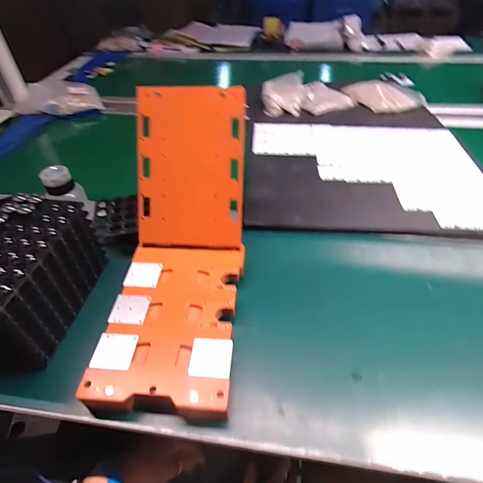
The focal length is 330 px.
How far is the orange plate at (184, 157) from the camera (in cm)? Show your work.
Opposite edges: (190, 86), (190, 246)
Real span ≈ 24.1 cm
Span in the image = 246 - 86 = 160 px
Distance from the camera = focal length · real span / span in the image = 330 · 24.1 / 160 = 49.7 cm
